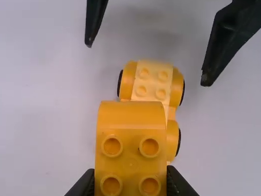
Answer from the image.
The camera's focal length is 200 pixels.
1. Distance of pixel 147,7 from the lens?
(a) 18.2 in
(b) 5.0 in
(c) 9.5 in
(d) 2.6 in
c
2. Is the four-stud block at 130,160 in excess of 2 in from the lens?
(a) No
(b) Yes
b
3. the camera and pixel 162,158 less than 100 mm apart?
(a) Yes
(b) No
a
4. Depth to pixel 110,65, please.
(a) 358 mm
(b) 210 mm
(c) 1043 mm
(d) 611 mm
b
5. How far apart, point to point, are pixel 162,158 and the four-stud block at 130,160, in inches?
0.5 in
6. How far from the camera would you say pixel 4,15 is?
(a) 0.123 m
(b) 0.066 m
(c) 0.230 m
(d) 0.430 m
c
